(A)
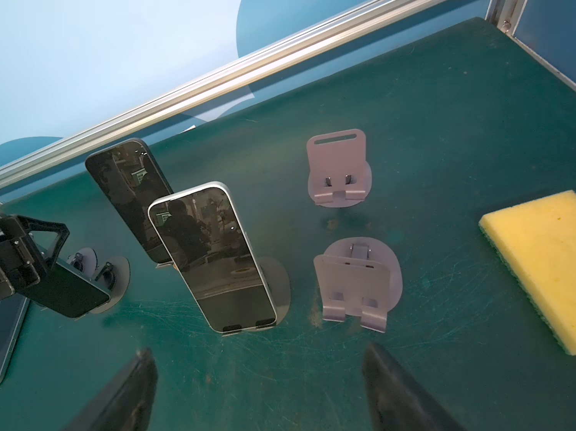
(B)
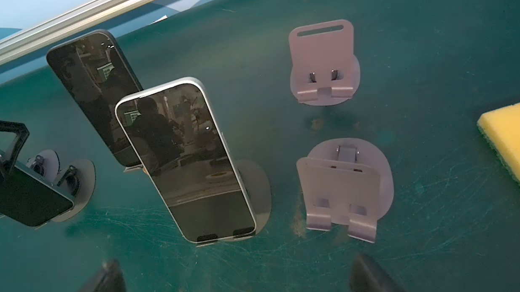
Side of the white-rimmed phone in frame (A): left.
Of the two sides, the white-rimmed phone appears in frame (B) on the left.
